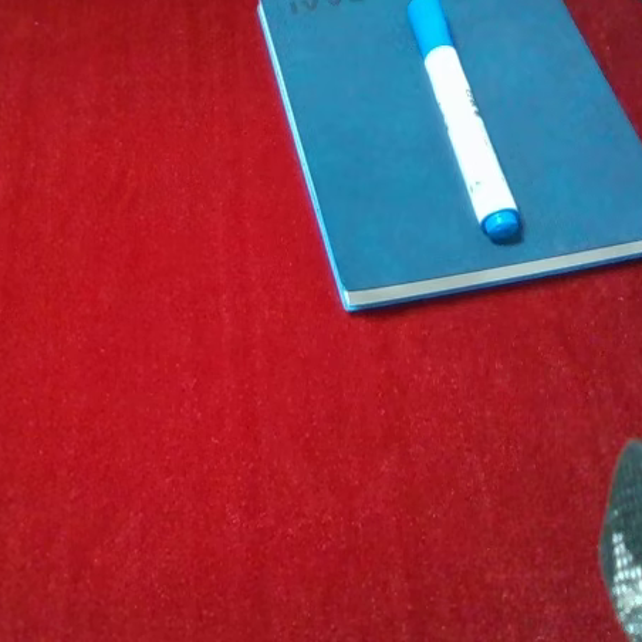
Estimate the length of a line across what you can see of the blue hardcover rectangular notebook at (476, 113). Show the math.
Physical size ≈ 15.4 cm
Endpoints: (296, 146), (609, 89)
Size in the image = √((609 - 296)² + (146 - 89)²) = 318 px
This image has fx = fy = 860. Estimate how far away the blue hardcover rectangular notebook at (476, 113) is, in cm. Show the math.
Depth = focal length × physical size / size in the image = 860 × 15.4 / 318 = 41.6 cm
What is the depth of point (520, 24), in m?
0.443
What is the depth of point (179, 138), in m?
0.442
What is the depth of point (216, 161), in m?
0.434
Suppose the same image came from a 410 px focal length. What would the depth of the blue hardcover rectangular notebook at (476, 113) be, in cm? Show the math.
Depth = focal length × physical size / size in the image = 410 × 15.4 / 318 = 19.9 cm
